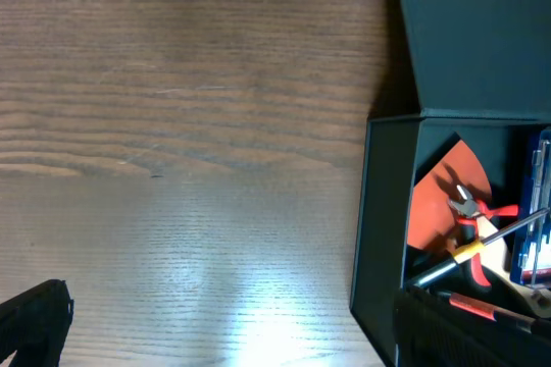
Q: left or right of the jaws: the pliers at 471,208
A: right
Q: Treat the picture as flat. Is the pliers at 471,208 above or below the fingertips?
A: above
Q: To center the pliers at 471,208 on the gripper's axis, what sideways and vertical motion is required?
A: right: 19.1 centimeters / down: 6.1 centimeters
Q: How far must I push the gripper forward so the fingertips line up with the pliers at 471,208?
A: 15.6 centimeters
